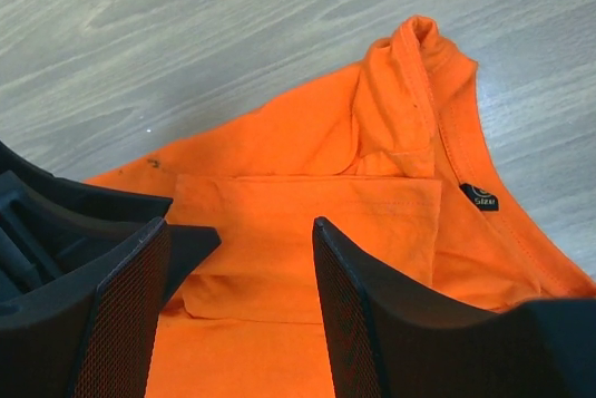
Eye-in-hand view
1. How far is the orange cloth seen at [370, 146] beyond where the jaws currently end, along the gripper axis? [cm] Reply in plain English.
Still 8.3 cm.
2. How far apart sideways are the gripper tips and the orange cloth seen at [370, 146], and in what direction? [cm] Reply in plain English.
6.9 cm to the right, roughly.
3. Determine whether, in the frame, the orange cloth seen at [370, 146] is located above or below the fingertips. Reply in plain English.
The orange cloth seen at [370, 146] appears above the fingertips in the frame.
